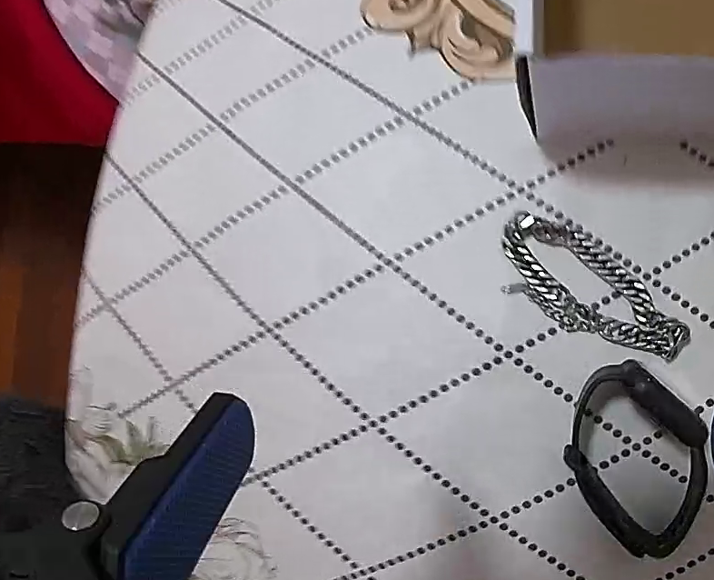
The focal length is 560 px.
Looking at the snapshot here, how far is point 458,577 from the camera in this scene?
8.15 inches

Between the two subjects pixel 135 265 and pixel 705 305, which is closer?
pixel 705 305

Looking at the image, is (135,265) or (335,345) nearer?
(335,345)

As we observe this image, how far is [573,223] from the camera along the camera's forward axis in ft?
0.693

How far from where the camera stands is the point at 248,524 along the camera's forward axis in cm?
24.3

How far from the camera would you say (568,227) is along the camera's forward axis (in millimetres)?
210

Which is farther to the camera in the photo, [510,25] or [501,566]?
[510,25]

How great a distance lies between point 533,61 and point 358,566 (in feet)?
0.691

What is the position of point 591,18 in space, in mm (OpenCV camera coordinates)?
(104, -125, 217)

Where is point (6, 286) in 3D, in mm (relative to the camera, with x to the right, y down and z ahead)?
(-743, 14, 1005)

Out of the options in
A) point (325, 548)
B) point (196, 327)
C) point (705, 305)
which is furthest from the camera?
point (196, 327)

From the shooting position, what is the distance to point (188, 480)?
0.300 ft

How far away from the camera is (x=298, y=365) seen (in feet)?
0.801

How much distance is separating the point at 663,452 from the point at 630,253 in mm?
81

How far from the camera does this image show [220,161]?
0.277 metres

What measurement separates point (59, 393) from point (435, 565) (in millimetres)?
914

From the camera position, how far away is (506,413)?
210mm

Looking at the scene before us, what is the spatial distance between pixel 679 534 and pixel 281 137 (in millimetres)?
250

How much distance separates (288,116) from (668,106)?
17.6 centimetres

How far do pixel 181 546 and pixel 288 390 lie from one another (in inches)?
6.22

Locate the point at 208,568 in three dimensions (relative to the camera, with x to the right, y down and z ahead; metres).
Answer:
(-0.080, 0.137, 0.248)

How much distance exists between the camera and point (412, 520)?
0.712ft

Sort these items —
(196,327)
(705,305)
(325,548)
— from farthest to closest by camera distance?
1. (196,327)
2. (325,548)
3. (705,305)
